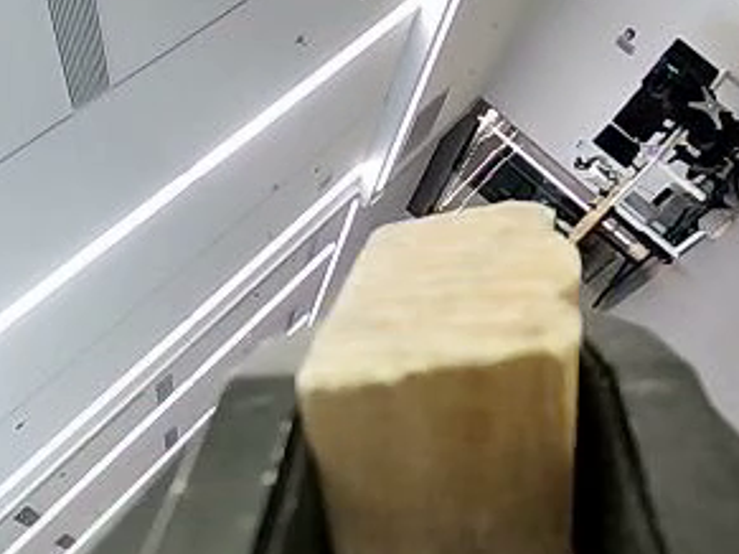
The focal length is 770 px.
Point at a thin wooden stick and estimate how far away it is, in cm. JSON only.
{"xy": [438, 374], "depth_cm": 7.0}
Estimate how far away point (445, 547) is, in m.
0.077
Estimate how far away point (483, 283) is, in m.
0.084
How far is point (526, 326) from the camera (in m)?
0.074
